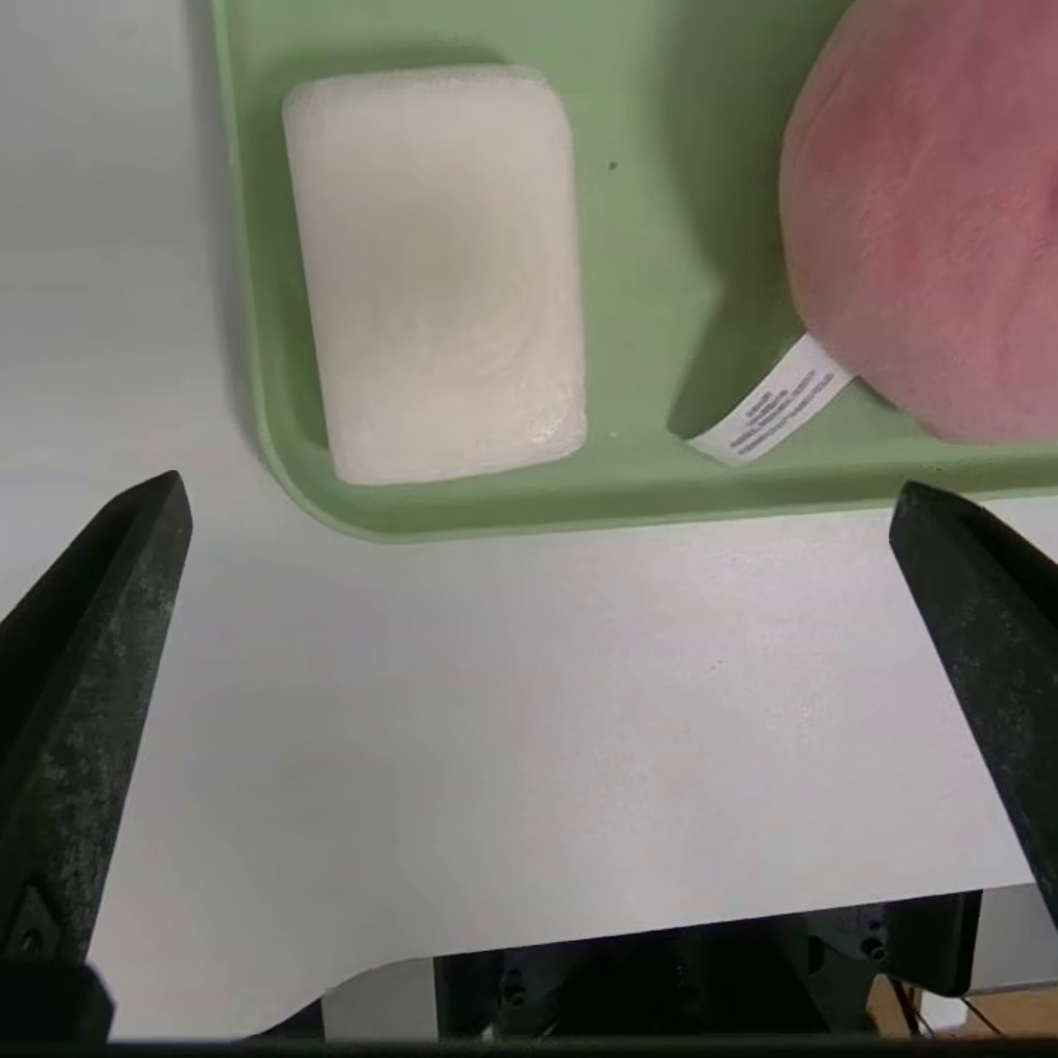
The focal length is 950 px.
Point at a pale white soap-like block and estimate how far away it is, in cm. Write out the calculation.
Pixel: (429, 149)
Endpoints: (420, 70), (470, 475)
Apparent size = √((470 − 420)² + (475 − 70)²) = 408 px
True size ≈ 8.6 cm
Distance = focal length × true size ÷ apparent size = 950 × 8.6 ÷ 408 = 20.0 cm
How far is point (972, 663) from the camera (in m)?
0.105
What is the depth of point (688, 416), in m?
0.248
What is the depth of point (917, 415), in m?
0.216
